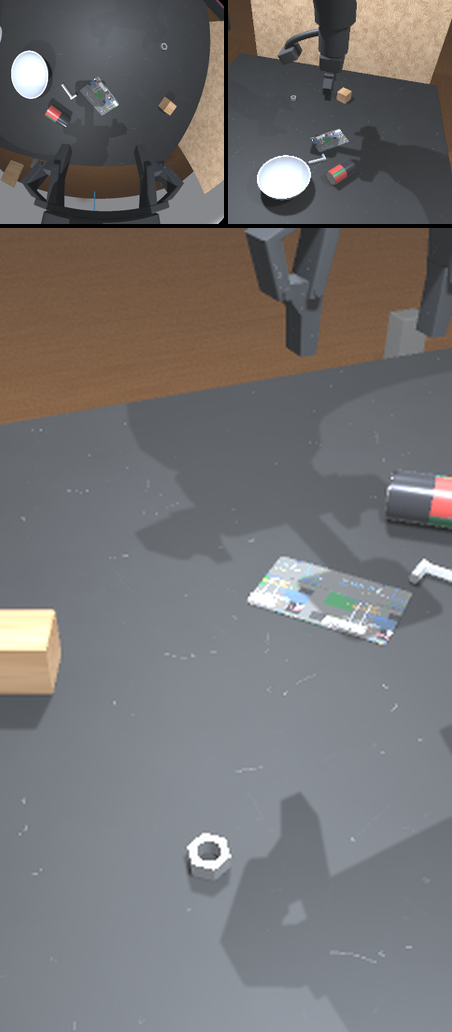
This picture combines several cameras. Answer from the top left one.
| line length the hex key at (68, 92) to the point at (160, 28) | 26.8 cm. |
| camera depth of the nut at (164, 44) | 18.2 cm. |
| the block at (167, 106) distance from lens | 23.3 cm. |
